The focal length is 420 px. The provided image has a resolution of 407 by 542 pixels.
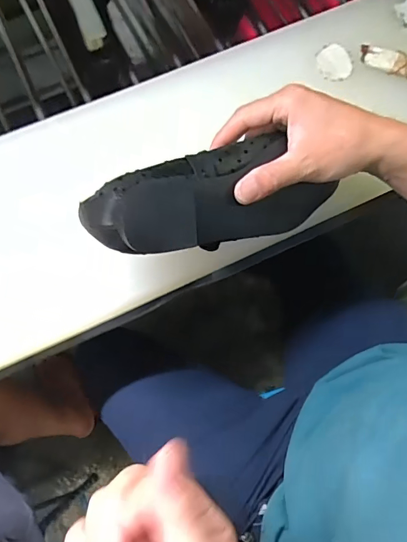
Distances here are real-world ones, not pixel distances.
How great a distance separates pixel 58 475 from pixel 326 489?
0.92 metres

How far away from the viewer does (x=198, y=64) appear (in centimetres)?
54.9

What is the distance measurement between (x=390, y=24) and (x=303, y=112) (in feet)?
0.90

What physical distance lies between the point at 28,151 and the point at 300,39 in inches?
13.55

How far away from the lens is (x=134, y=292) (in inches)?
17.09

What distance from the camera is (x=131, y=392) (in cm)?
54.6

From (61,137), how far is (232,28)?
1.059ft

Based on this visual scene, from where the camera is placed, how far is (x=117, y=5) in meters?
0.96

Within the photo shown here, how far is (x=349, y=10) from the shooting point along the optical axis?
572mm

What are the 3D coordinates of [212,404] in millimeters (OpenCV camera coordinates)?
(13, 183, 531)

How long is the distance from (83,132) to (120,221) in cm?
27.5

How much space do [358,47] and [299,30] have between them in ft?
0.24

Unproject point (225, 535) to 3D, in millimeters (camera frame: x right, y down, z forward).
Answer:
(12, 141, 201)

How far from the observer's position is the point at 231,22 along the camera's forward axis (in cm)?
68.2

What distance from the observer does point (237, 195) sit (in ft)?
1.20

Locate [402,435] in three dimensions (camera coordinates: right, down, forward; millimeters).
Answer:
(158, 134, 310)

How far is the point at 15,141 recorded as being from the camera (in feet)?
1.70

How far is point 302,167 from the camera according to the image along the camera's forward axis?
37.7cm
